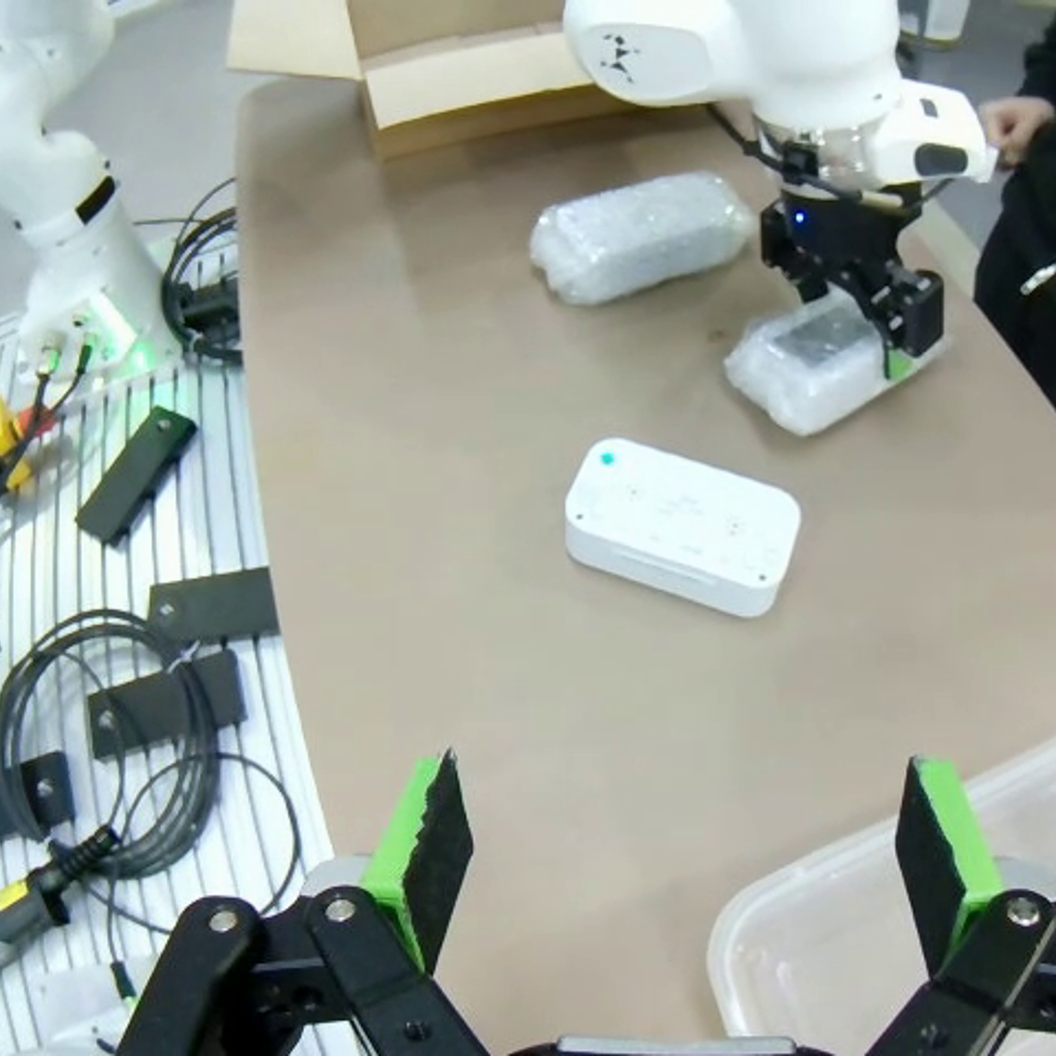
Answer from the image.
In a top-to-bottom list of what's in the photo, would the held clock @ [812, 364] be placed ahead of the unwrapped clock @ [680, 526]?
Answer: Yes
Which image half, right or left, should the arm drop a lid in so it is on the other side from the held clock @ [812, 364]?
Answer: Left
